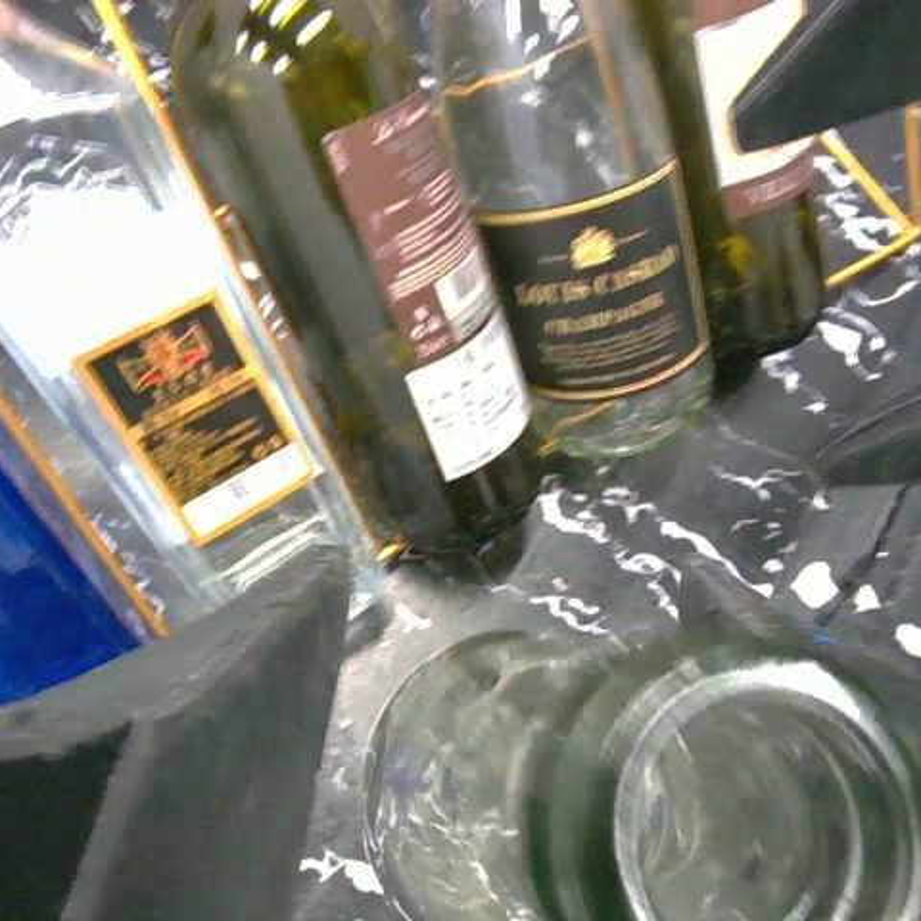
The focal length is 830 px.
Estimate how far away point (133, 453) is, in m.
0.24
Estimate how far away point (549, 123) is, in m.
0.28
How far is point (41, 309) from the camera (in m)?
0.22
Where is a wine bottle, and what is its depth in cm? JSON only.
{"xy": [296, 96], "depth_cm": 23.7}
